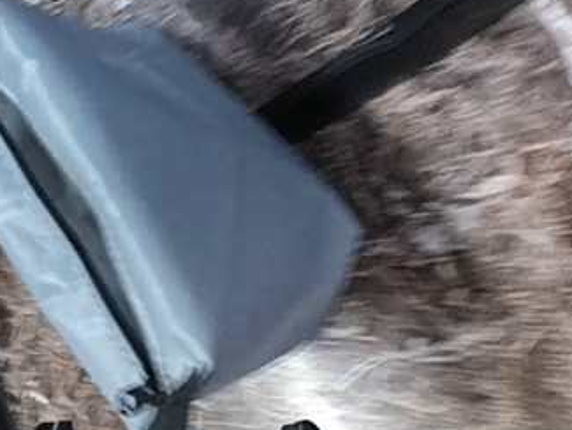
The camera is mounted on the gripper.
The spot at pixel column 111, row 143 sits 0.173 m from the camera.
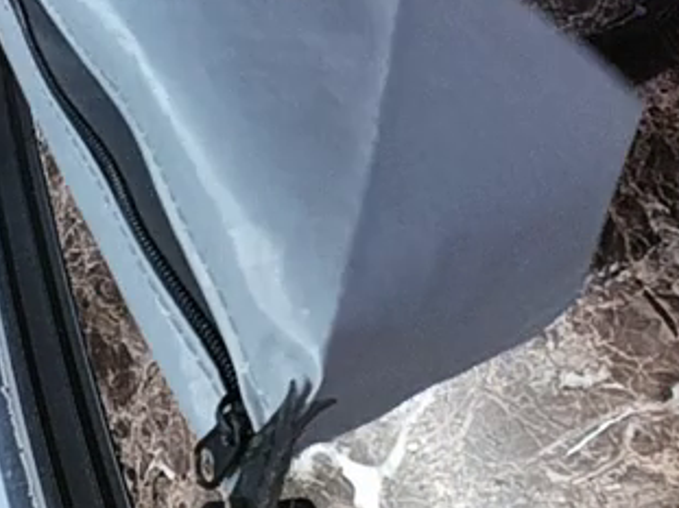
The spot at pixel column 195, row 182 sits 0.109 m from the camera.
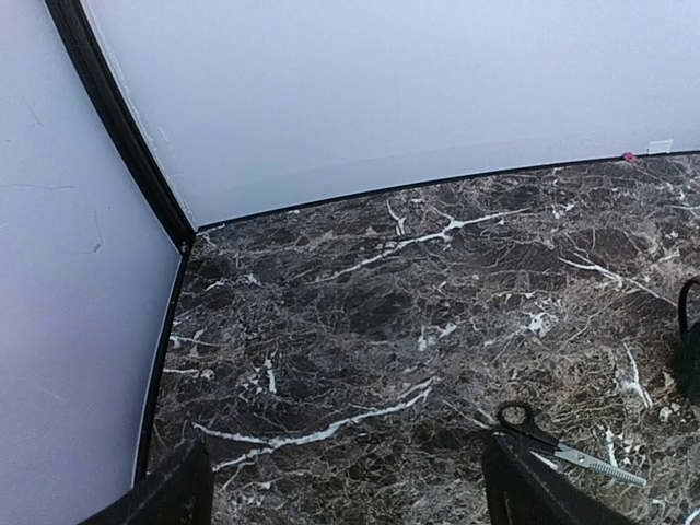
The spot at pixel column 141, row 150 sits 0.460 m from the camera.
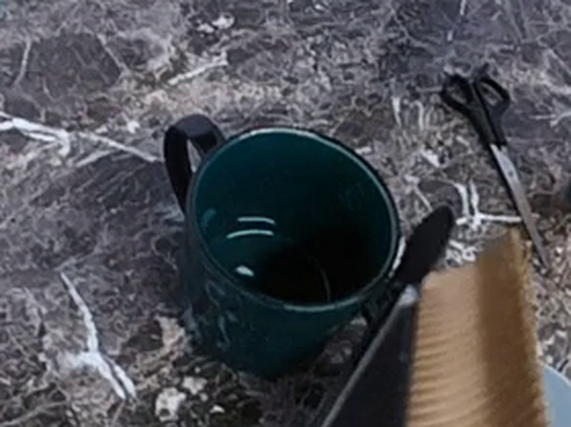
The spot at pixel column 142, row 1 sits 0.451 m from the camera.
